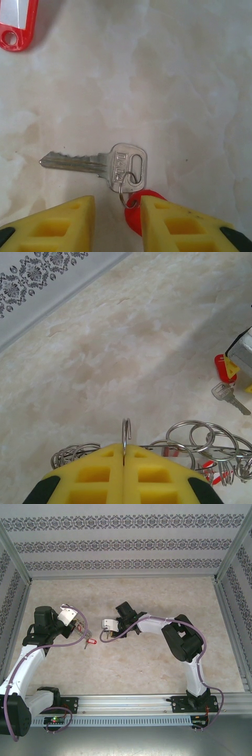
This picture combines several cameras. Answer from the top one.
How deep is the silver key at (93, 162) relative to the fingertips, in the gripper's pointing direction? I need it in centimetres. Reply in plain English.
Along the gripper's pointing direction, the silver key at (93, 162) lies ahead of the fingertips by 1.9 cm.
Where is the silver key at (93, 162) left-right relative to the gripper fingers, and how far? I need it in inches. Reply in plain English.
Taken left-right from the claw, the silver key at (93, 162) is located 0.5 in left.
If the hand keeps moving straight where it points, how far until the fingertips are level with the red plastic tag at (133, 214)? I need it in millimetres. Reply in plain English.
The gripper's remaining advance to be level with the red plastic tag at (133, 214) is 6 mm.
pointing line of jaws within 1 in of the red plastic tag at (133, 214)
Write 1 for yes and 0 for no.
1
